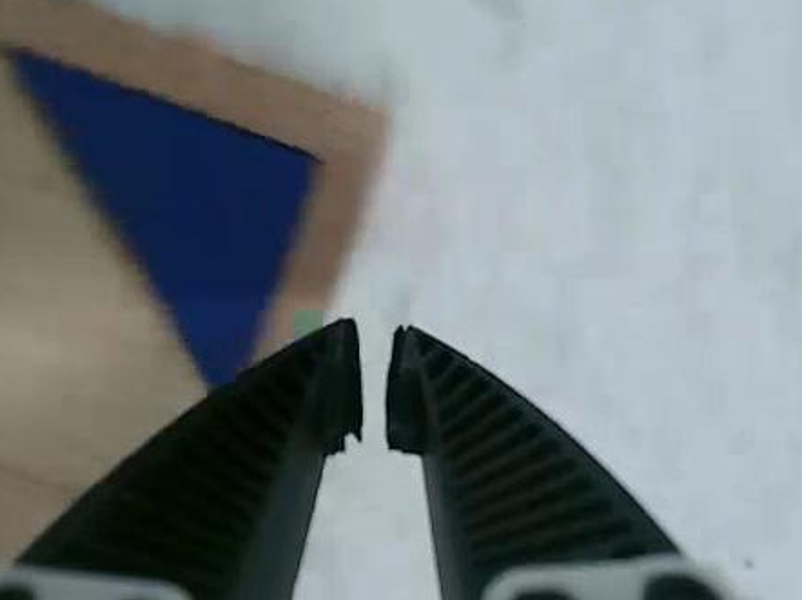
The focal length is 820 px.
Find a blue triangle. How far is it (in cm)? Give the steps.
Pixel: (202, 194)
Opposite edges: (114, 224), (256, 136)
Size in pixels = √((256 - 114)² + (224 - 136)²) = 167 px
True size ≈ 2.7 cm
Distance from the camera = focal length × true size / size in pixels = 820 × 2.7 / 167 = 13.3 cm
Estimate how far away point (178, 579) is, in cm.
7.9
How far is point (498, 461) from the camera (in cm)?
9.8
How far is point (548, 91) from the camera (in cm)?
13.9
